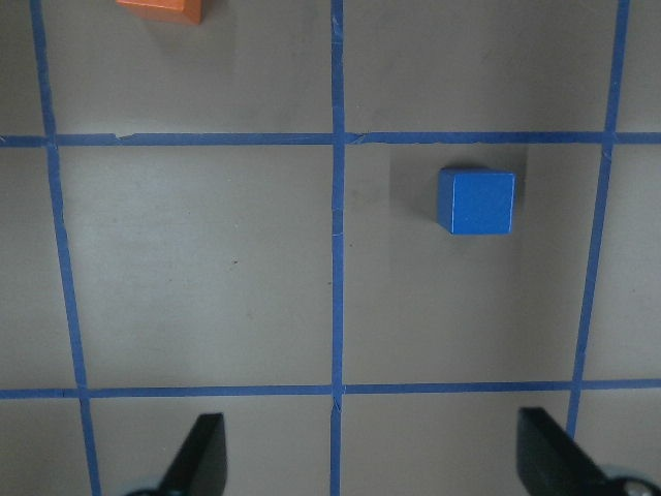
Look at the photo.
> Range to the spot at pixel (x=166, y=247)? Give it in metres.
0.430
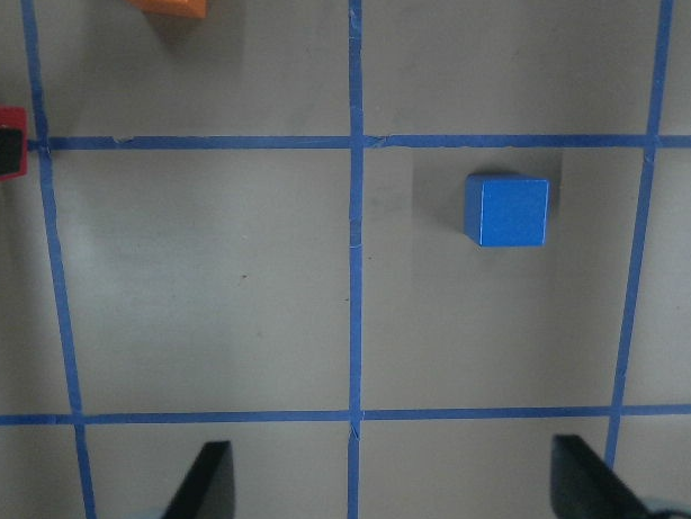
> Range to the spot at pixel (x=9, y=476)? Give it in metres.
0.474
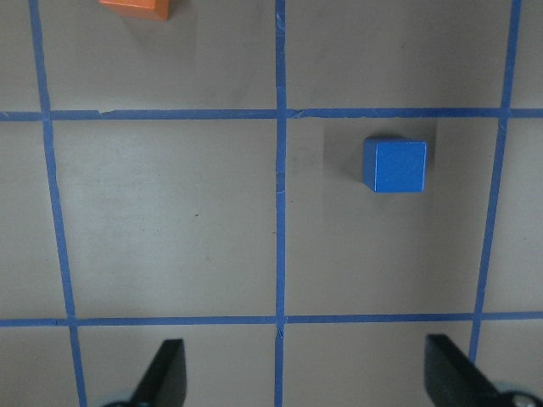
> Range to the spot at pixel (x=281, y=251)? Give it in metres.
0.447
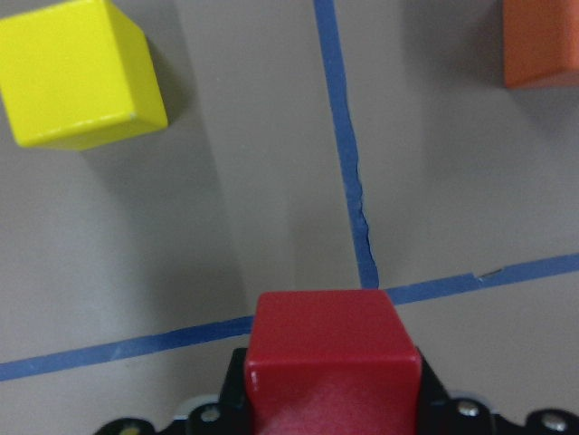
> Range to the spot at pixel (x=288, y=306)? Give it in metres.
0.152
